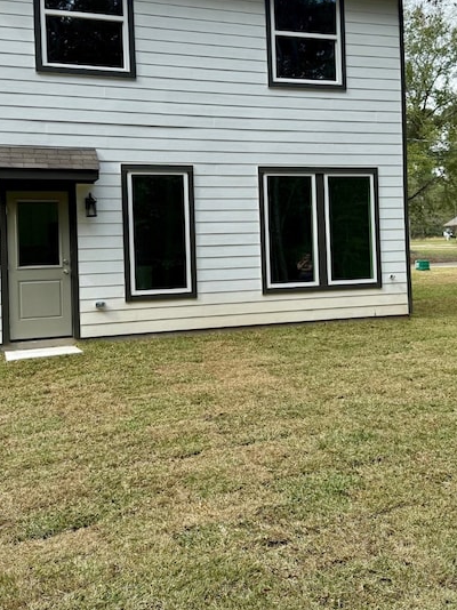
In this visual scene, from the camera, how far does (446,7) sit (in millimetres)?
8234

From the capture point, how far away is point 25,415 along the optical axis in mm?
4495

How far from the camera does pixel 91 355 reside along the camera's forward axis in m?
6.22

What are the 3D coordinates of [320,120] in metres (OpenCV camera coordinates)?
(1.23, -2.46, 7.58)

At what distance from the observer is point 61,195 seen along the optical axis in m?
6.79

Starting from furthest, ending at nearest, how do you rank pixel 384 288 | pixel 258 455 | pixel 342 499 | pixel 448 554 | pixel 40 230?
pixel 384 288, pixel 40 230, pixel 258 455, pixel 342 499, pixel 448 554

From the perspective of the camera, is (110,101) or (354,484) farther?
(110,101)

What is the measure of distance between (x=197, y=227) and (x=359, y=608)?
5.59 metres

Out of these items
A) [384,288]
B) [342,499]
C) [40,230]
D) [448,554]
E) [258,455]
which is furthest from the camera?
[384,288]

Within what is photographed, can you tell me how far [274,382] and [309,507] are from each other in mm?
2309

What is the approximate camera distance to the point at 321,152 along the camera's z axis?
7605 mm

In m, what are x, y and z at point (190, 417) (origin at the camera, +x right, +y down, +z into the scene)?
(-0.27, 0.78, 4.26)

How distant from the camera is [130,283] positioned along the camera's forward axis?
23.1 ft

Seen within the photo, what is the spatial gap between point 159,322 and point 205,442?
357 centimetres

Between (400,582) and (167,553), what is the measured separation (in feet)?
3.00

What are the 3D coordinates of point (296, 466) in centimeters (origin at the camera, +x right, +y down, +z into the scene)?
(38, 88, 332)

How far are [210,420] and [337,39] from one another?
576 centimetres

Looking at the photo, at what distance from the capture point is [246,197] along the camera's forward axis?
24.3 ft

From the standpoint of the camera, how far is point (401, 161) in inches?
314

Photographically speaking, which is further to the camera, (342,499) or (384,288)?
(384,288)

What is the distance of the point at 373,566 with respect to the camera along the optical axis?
2.33 meters

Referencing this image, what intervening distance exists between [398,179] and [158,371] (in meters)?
4.48

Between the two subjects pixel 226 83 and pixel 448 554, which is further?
pixel 226 83
